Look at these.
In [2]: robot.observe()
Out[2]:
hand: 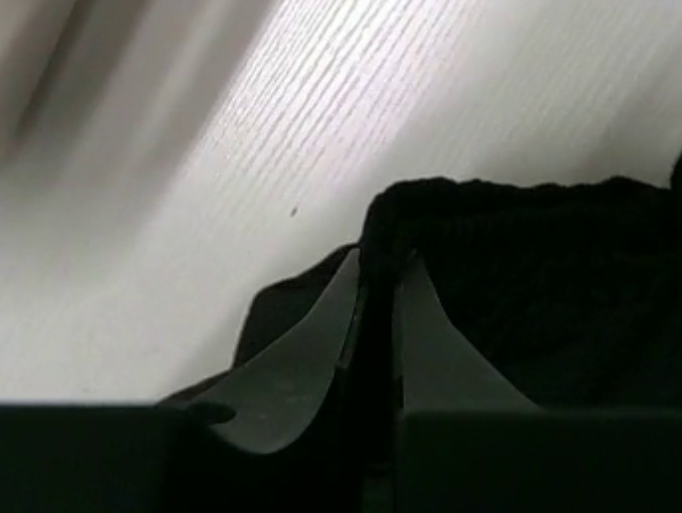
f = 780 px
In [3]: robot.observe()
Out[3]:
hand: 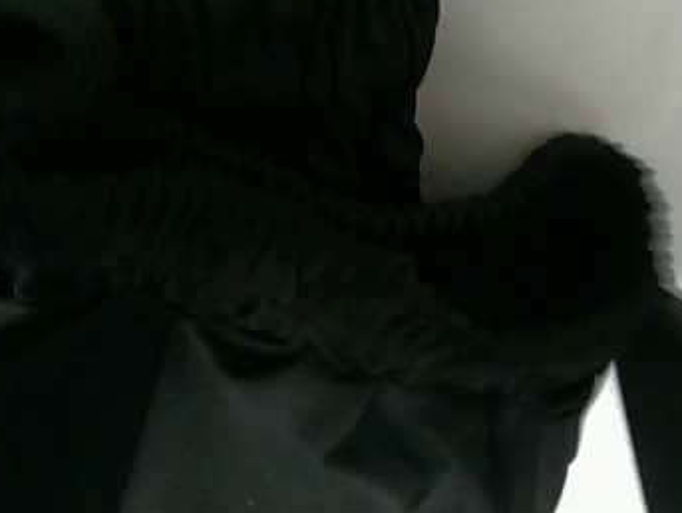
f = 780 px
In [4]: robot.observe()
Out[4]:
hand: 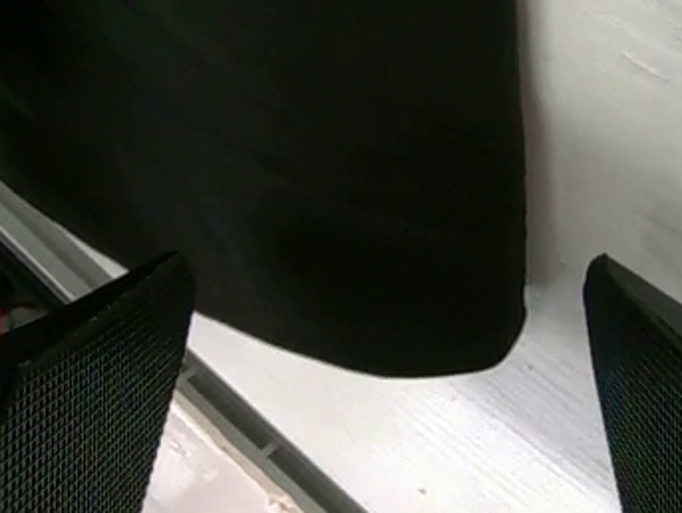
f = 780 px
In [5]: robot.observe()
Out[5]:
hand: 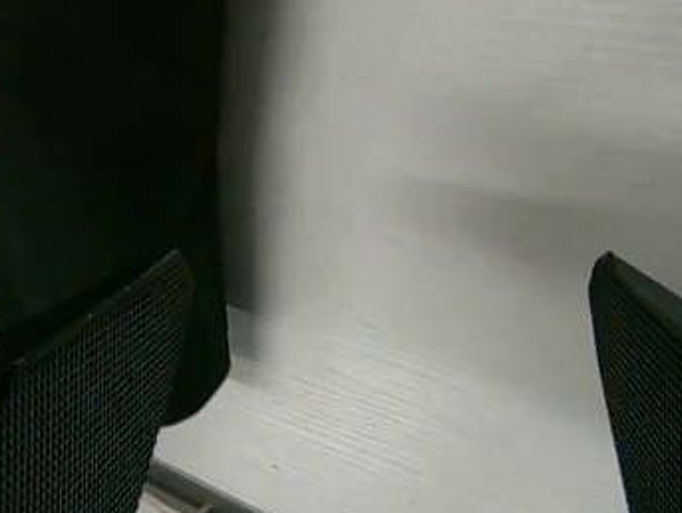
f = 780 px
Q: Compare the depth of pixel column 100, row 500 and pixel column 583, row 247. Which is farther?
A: Pixel column 583, row 247
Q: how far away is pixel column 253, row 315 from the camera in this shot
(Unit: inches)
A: Roughly 11.9 inches
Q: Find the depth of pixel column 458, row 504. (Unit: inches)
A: Roughly 11.2 inches
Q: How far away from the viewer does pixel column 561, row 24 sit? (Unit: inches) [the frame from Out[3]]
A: Roughly 4.2 inches
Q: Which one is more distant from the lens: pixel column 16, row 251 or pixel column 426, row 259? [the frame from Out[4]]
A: Pixel column 16, row 251
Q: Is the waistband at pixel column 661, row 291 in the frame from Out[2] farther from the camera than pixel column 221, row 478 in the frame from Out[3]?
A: Yes
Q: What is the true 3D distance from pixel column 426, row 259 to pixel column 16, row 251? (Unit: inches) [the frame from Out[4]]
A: Roughly 12.2 inches
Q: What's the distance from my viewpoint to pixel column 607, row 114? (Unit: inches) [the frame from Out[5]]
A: Roughly 6.9 inches
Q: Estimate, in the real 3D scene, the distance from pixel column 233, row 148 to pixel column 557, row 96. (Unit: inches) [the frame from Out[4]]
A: Roughly 3.3 inches
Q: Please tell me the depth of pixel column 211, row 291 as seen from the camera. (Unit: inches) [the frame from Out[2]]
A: Roughly 13.8 inches
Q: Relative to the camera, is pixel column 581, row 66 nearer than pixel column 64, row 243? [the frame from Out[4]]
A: Yes
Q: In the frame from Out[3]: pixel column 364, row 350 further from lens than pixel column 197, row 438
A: No
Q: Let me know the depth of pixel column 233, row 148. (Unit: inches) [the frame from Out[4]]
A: Roughly 7.9 inches
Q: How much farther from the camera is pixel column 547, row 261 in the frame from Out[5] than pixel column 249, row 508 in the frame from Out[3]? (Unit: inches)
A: 2.1 inches
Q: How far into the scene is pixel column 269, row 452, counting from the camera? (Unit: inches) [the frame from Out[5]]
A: Roughly 13.6 inches
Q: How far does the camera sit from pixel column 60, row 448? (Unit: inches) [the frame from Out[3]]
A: Roughly 4.3 inches
